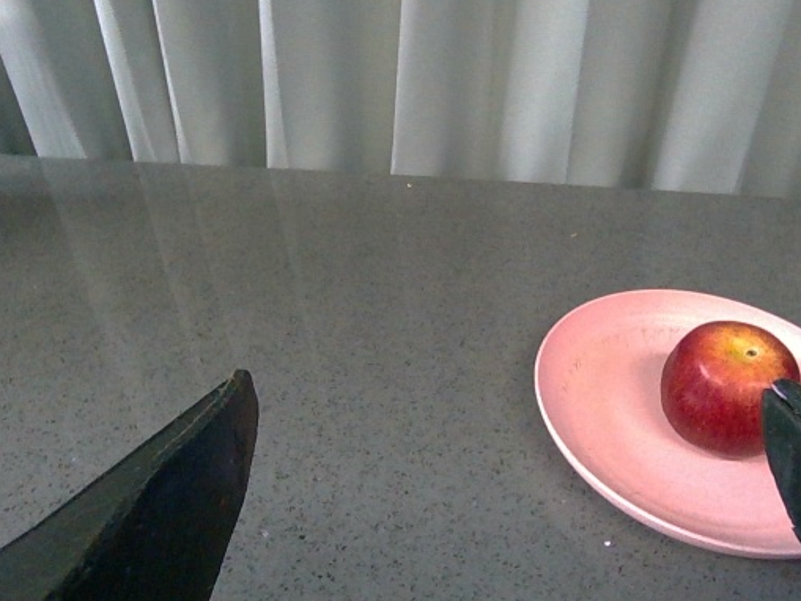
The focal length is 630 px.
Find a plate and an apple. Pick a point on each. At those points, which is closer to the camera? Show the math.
Plate: at (598, 365), depth ≈ 45.3 cm
Apple: at (718, 370), depth ≈ 36.1 cm
Compare the depths: 36.1 < 45.3
Answer: apple
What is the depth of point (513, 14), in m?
0.642
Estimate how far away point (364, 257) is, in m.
0.593
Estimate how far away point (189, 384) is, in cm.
44.2
